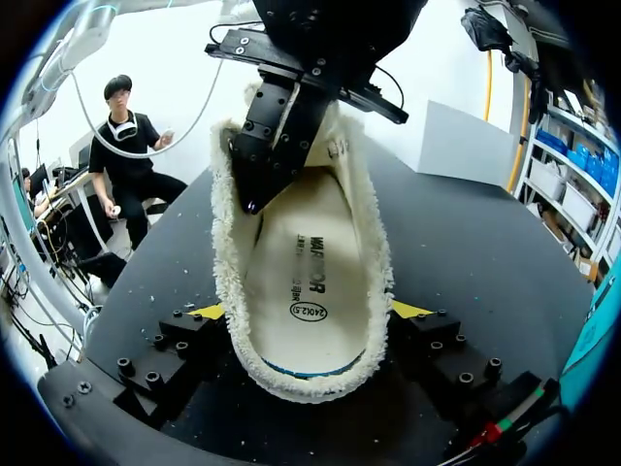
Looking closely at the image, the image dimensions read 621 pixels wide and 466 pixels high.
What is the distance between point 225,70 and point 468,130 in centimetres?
148.9

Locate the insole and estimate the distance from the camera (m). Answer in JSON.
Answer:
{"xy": [310, 256], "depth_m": 0.128}

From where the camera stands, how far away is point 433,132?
0.936 feet

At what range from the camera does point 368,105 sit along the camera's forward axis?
107 mm

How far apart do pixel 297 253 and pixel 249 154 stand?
68 millimetres

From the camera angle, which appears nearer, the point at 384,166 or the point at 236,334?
the point at 236,334

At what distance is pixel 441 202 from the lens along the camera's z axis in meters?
0.244

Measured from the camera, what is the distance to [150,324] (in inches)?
3.88

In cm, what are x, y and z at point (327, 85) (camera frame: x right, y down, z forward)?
(0.9, -7.9, 9.2)

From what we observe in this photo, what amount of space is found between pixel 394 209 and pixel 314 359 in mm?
197

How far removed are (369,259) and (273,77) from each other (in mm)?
113

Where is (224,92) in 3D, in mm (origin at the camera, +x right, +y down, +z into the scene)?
(-607, -973, 1120)

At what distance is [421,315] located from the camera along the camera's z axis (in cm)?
7.5

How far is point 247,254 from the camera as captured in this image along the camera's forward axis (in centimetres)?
11.8

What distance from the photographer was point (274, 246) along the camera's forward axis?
13.3 centimetres

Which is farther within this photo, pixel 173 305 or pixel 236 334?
pixel 173 305

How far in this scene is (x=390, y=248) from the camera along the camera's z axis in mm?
170

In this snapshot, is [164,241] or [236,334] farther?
[164,241]
